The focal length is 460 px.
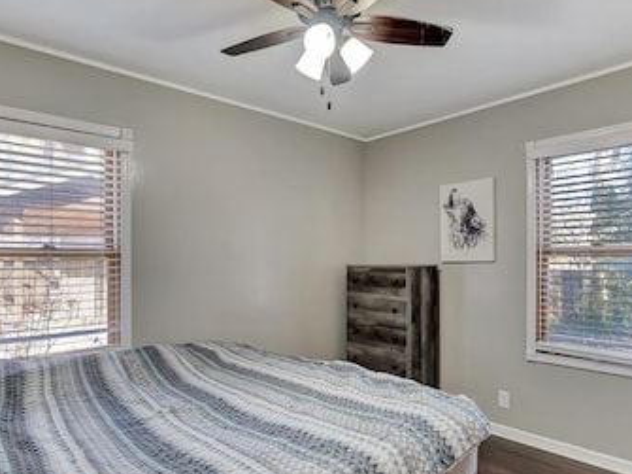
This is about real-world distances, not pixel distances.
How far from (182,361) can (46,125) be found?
5.13 feet

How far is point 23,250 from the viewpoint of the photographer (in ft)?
8.55

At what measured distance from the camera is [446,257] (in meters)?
3.79

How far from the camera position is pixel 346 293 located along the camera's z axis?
423 cm

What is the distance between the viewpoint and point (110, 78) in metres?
2.98

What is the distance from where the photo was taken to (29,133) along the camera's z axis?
2640mm

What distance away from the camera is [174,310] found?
316cm

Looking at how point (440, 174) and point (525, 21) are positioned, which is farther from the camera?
point (440, 174)

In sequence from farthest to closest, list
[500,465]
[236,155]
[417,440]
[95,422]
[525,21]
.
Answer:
[236,155]
[500,465]
[525,21]
[95,422]
[417,440]

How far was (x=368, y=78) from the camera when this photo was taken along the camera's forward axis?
3083 millimetres

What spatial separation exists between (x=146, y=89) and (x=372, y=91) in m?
1.55

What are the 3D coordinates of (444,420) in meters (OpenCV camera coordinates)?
(0.48, 0.69, 1.68)

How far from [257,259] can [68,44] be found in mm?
1855

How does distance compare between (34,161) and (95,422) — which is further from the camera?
(34,161)

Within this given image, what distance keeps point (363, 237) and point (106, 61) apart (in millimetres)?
2596

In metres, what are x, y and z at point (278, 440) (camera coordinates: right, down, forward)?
(-0.12, 0.68, 1.51)

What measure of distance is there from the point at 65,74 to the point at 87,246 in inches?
40.5

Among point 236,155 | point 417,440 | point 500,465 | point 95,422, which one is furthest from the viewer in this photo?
point 236,155

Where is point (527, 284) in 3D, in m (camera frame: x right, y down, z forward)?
(1.53, 0.35, 3.27)

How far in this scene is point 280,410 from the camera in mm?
1810

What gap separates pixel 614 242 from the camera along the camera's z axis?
113 inches

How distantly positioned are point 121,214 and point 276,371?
4.72 ft

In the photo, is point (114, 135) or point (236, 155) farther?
point (236, 155)
